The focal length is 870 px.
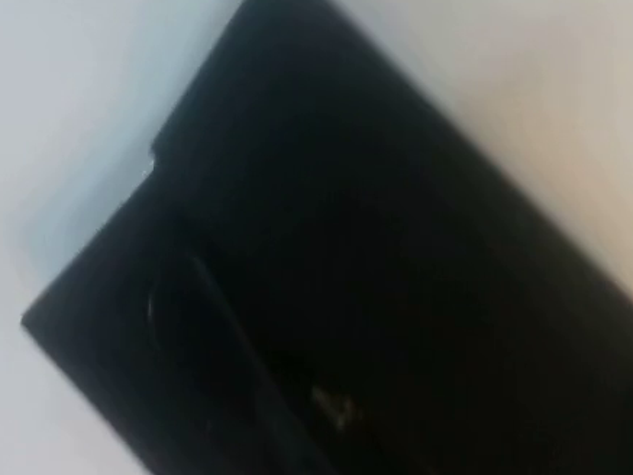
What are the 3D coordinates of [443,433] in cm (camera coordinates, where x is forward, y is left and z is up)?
(24.7, -3.6, -5.6)

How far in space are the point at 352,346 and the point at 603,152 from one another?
9.3 cm

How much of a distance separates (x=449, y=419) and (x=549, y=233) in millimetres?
60

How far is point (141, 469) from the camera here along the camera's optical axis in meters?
0.290

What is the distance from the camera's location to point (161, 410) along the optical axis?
0.268 meters

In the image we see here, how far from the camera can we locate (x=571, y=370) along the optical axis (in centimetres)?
24.2

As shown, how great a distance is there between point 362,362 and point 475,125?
0.262ft

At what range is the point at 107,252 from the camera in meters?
0.281

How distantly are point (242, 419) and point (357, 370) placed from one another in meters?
0.038

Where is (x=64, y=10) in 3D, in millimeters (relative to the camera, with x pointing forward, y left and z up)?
(311, 88, 79)

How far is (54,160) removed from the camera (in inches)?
12.15

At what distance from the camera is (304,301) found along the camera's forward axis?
262 mm

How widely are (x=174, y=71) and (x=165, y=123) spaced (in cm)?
2.1

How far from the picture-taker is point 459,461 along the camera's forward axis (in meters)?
0.245

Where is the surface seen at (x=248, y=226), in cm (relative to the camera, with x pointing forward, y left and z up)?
(26.9, 2.1, 0.3)

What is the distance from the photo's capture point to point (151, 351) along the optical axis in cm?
27.1

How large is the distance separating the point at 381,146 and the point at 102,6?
0.381ft

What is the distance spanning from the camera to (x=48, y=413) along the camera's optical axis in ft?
0.991
